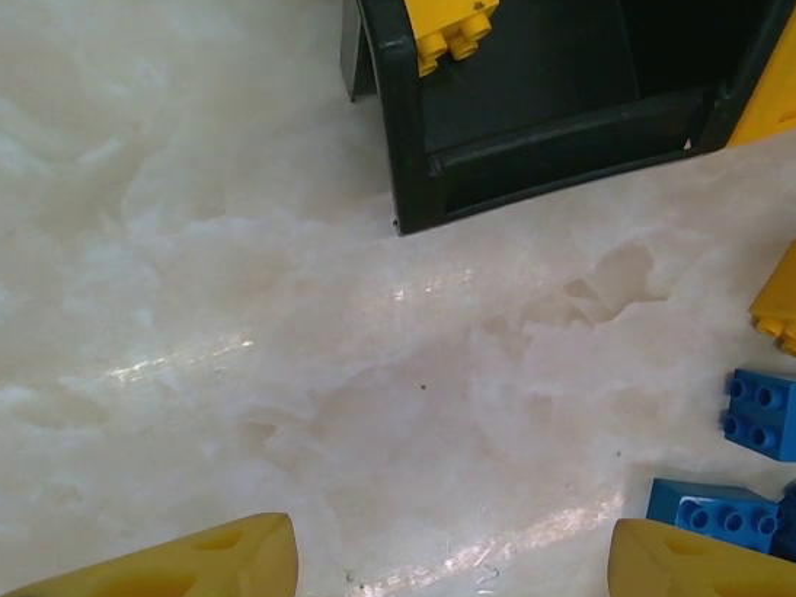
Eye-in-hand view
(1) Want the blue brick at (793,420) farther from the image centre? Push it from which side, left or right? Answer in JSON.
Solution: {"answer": "left"}
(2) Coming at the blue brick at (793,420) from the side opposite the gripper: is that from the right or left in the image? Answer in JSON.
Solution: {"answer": "right"}
